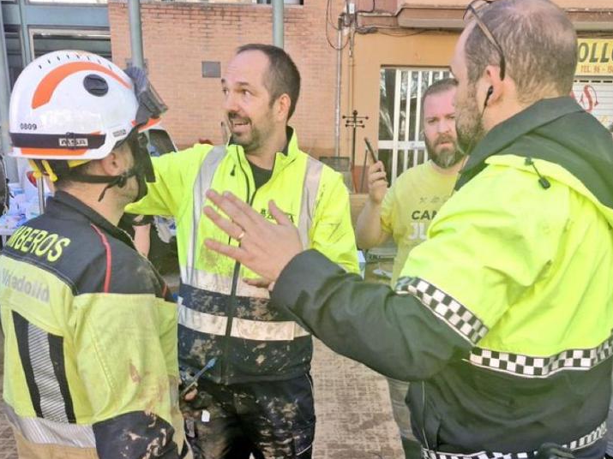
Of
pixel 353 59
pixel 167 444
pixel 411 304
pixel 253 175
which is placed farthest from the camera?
pixel 353 59

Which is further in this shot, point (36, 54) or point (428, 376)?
point (36, 54)

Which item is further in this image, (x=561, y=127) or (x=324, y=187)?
(x=324, y=187)

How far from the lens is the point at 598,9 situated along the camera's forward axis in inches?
359

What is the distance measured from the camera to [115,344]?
134 centimetres

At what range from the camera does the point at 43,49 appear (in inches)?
438

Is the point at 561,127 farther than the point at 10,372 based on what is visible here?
No

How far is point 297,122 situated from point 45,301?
957cm

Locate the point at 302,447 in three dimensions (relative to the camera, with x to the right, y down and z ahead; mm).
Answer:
(-16, 954, 2253)

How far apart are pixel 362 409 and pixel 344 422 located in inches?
8.7

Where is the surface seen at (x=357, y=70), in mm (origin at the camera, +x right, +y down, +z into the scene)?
(1039, -3233, 10395)

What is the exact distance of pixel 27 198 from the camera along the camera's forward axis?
6011mm

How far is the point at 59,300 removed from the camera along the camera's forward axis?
52.6 inches

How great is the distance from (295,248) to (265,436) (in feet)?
4.22

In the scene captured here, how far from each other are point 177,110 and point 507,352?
10354 millimetres

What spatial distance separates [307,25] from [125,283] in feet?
32.4

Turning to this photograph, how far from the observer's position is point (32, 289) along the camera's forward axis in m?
1.37

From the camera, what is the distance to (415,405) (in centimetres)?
155

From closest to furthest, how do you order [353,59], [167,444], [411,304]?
[411,304], [167,444], [353,59]

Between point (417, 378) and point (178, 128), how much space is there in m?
10.3

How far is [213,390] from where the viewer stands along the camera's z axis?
7.31 ft

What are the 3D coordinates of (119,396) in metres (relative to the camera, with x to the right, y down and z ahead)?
(-0.47, 0.43, 1.34)

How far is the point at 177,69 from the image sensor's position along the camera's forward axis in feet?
34.5
